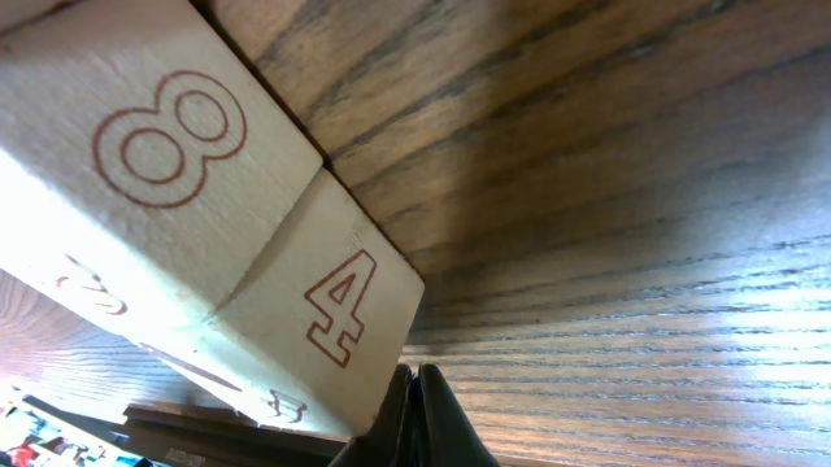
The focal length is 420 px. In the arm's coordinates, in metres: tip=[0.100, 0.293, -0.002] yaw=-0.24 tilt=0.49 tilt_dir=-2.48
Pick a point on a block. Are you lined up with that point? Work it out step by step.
Block: pixel (195, 195)
Going straight down, the gripper lands at: (423, 350)
Error right in the picture ~ -0.024 m
Error up in the picture ~ 0.059 m
Picture right, in the arm's axes = (cos(yaw), sin(yaw)) = (cos(-0.24), sin(-0.24)) = (0.971, -0.238)
Picture up, in the arm's axes = (-sin(yaw), cos(yaw)) = (0.238, 0.971)
Move = error right * picture right + error up * picture up = -0.024 * (0.971, -0.238) + 0.059 * (0.238, 0.971) = (-0.009, 0.063) m
New position = tip + move = (0.100, 0.293) + (-0.009, 0.063) = (0.091, 0.356) m
Distance to move = sqrt((-0.009)**2 + 0.063**2) = 0.064 m
Lined up (within 0.02 m)? 0.064 >= 0.02, so no
